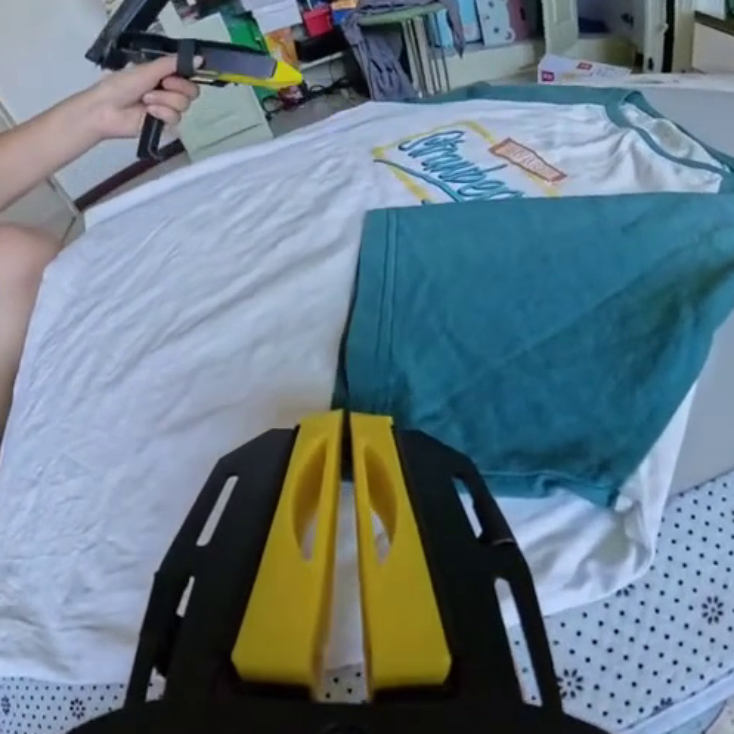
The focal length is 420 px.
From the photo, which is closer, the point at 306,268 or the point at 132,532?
the point at 132,532

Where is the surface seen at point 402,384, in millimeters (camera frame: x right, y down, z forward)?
(21, 10, 250)

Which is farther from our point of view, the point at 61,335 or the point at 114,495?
the point at 61,335

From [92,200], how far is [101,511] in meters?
3.319

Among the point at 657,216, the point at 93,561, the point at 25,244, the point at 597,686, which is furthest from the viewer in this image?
the point at 25,244

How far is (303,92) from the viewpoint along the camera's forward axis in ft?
8.674

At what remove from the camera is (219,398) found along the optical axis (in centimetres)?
27.7

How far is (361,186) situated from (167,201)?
29.6 centimetres

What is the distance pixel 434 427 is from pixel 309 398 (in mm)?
83

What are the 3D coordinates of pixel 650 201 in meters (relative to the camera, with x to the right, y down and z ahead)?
(0.255, -0.158, 0.317)

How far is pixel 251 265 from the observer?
1.201ft

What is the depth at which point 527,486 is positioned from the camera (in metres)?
0.199

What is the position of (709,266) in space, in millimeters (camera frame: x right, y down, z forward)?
(265, -88, 259)

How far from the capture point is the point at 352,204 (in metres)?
0.393

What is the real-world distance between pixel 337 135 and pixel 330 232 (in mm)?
250

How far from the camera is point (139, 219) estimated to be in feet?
1.688

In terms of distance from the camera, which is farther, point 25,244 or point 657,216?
point 25,244

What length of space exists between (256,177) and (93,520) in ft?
1.406

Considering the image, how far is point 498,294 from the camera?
0.281 meters

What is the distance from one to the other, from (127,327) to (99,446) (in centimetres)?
13.1

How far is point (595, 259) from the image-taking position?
28.6cm

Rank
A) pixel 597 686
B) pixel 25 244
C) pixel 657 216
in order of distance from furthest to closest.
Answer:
pixel 25 244, pixel 657 216, pixel 597 686

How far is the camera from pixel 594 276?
27.6 centimetres
